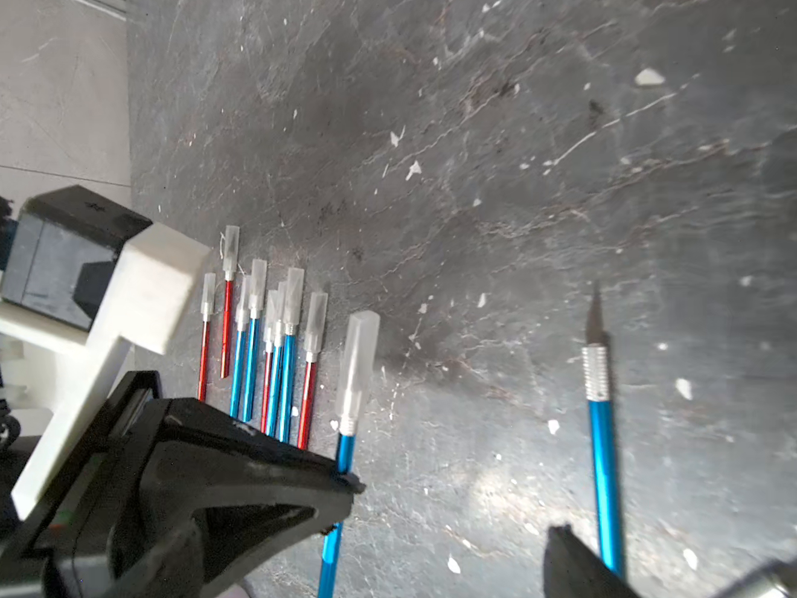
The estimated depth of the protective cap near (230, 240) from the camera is 382 millimeters.
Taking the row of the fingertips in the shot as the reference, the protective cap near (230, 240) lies above it.
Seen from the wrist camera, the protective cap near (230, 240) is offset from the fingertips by 140 millimeters to the left.
